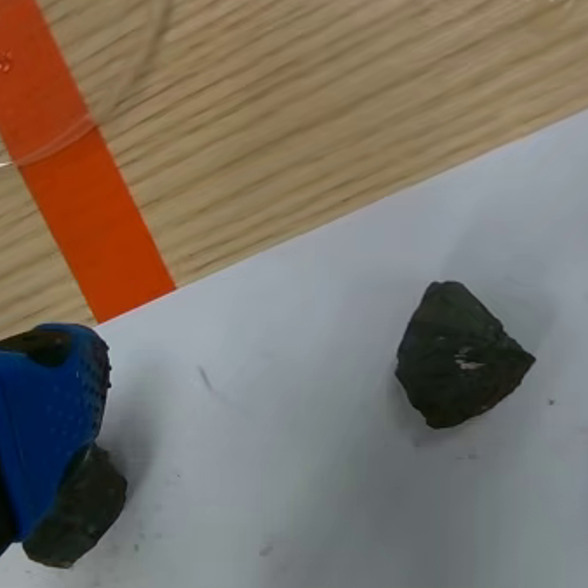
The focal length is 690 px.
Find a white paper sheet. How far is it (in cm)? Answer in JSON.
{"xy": [326, 574], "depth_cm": 15.8}
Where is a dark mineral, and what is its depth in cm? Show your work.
Pixel: (461, 366)
Edge pixels: (409, 397), (494, 317)
Size in the image = √((494 - 409)² + (397 - 317)²) = 117 px
Actual size ≈ 2.1 cm
Distance = focal length × actual size / size in the image = 690 × 2.1 / 117 = 12.4 cm
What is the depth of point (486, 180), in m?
0.130
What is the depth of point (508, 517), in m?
0.149
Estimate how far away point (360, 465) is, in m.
0.150
